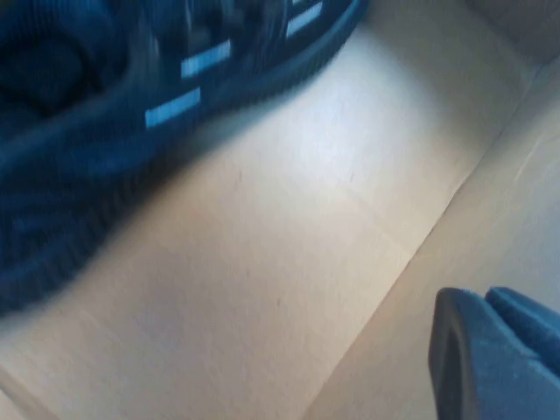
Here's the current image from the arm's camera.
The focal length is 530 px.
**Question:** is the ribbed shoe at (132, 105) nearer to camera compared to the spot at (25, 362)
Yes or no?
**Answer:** Yes

